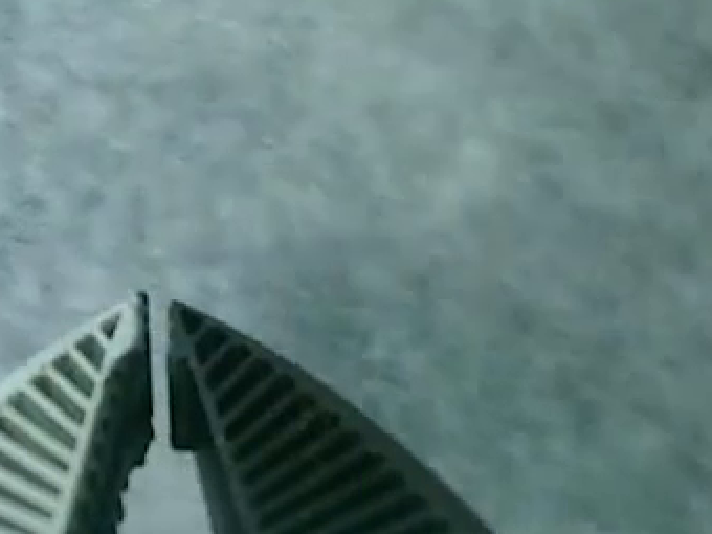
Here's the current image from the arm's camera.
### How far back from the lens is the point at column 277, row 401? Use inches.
4.3 in

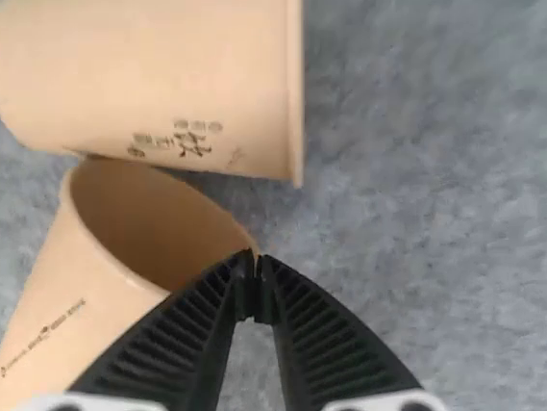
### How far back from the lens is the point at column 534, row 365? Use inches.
7.9 in

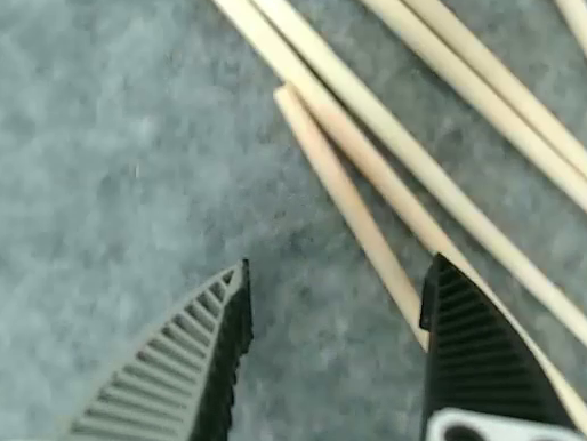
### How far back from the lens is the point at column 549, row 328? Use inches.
5.7 in

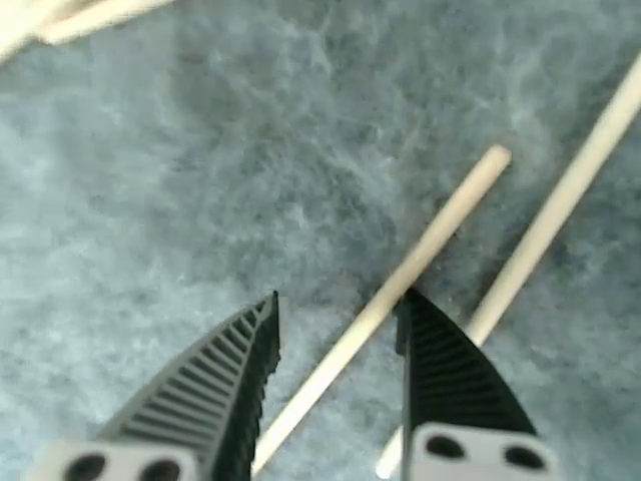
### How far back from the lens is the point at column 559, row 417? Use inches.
5.3 in

